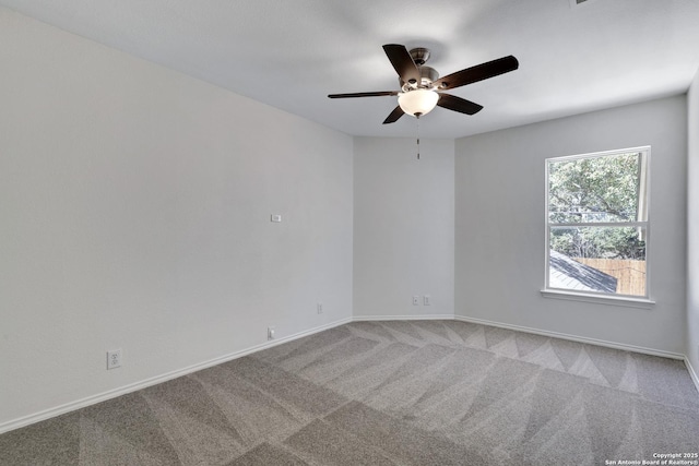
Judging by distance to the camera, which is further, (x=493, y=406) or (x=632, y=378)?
(x=632, y=378)

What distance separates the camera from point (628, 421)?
2068 millimetres

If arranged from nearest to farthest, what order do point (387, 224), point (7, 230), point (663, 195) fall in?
1. point (7, 230)
2. point (663, 195)
3. point (387, 224)

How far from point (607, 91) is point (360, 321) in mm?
3579

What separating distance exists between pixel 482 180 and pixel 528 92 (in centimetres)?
146

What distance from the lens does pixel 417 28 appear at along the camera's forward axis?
2.04 meters

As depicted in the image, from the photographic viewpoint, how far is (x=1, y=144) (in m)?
1.91

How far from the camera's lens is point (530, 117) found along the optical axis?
3.66m

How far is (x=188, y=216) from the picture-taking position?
2762 mm

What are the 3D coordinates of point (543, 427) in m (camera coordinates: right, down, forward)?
(1.19, 1.19, 2.01)

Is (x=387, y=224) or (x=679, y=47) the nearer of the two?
(x=679, y=47)

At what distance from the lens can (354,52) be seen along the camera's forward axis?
7.64ft

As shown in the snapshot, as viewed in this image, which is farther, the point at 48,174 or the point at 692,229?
the point at 692,229

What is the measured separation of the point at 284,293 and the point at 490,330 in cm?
255

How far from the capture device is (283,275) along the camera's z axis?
3.56 meters

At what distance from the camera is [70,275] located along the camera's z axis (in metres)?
2.16

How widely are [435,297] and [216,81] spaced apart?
3.63 metres

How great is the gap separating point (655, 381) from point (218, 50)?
4.22 metres

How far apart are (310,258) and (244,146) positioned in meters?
1.45

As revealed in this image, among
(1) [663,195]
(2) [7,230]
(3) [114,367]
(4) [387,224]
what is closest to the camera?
(2) [7,230]

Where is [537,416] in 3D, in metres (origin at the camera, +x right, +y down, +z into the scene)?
(1.22, 1.19, 2.12)

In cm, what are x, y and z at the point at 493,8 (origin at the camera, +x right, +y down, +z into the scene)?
(82, -129, 187)

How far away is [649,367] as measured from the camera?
2.89m
